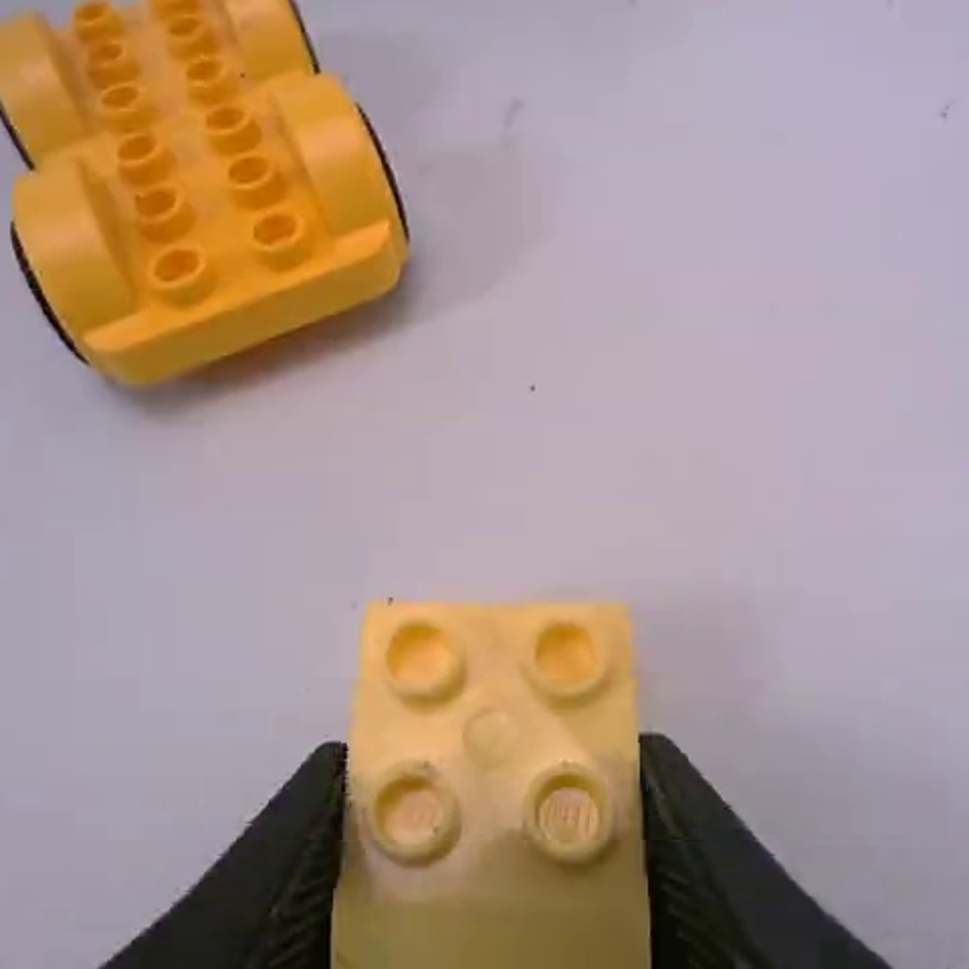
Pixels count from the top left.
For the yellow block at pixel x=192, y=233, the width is 5 centimeters.
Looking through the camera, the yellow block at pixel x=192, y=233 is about 13 centimeters away.
